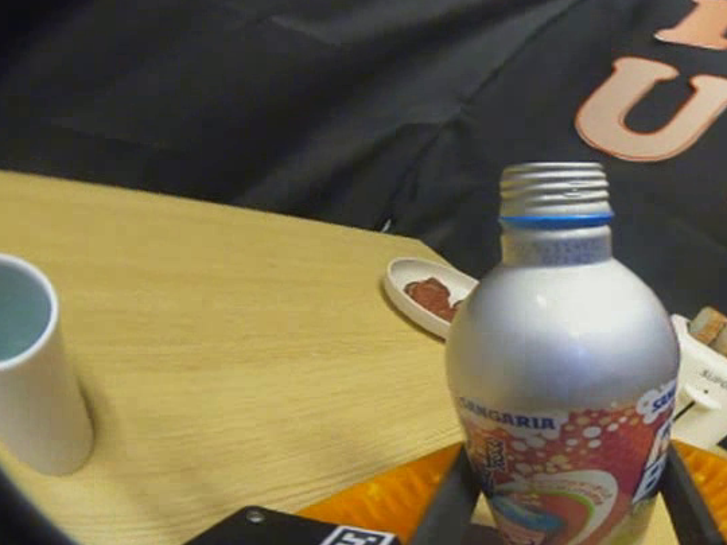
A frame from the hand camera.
<question>Which of the two, point [304, 84] or the wooden table near [251, 359], is further from the camera?</question>
<answer>point [304, 84]</answer>
<question>Estimate the true distance between the wooden table near [251, 359] and point [236, 362].</question>
<answer>0.013 meters</answer>
<question>Point [361, 357] and the silver bottle near [563, 373]: which of them is farther from the lens?</question>
<answer>point [361, 357]</answer>
